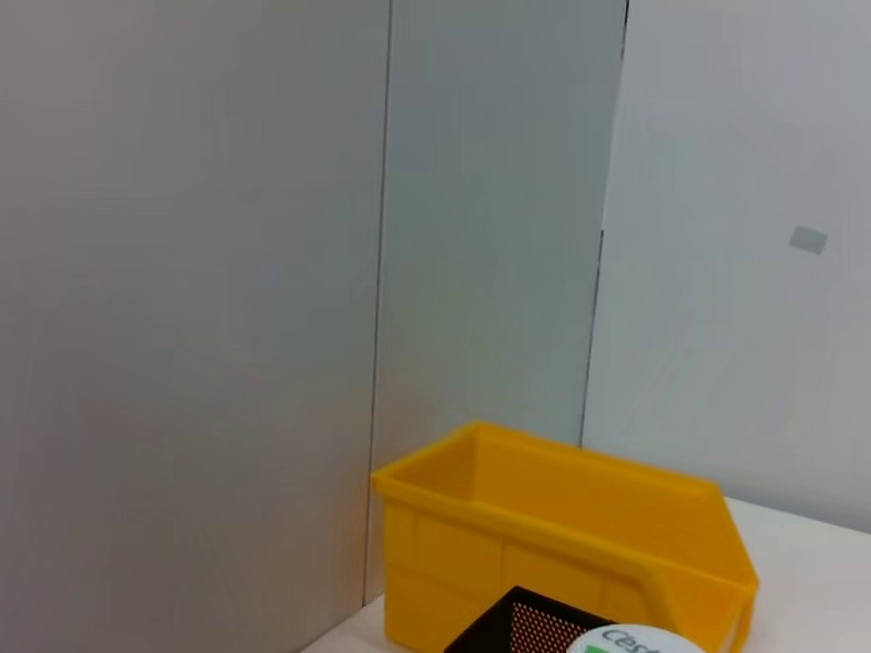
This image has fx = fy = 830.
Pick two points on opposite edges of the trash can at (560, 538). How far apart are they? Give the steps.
Physical size ≈ 23.0 cm
Opposite edges: (383, 538), (739, 538)
Size in pixels = 739 − 383 = 356 px
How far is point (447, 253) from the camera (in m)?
0.618
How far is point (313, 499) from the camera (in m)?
0.528
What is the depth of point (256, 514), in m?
0.484
